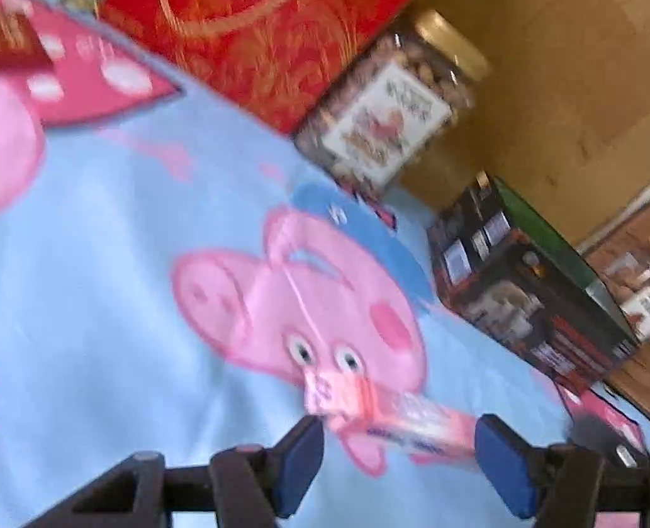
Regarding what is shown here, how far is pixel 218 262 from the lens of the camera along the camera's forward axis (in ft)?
0.74

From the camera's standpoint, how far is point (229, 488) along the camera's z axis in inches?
3.15

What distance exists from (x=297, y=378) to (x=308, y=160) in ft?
0.68

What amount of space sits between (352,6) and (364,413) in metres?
0.27

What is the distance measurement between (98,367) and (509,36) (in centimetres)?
45.3

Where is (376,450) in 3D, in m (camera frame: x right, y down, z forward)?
(0.023, 0.087, 0.206)

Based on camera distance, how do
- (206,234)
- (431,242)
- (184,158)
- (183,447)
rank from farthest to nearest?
(431,242) > (184,158) > (206,234) > (183,447)

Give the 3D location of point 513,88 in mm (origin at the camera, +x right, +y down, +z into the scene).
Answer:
(190, -190, 441)

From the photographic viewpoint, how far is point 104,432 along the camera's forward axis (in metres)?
0.14

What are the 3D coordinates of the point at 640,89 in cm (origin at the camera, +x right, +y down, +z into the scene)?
(33.2, -20.5, 40.4)

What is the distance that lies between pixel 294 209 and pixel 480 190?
17.2 cm

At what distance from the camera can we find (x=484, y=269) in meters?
0.32

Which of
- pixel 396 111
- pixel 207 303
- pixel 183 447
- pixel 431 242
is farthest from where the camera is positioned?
pixel 431 242

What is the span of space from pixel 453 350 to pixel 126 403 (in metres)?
0.22

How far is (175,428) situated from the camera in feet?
0.51

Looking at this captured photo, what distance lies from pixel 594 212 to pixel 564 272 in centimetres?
25.7

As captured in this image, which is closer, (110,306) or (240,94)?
(110,306)

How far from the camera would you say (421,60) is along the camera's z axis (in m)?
0.32

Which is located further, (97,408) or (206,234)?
(206,234)

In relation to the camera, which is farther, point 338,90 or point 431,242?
point 431,242

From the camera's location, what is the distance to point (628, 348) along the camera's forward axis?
354mm

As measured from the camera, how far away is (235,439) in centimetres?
16.7

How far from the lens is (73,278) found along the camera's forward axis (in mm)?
169
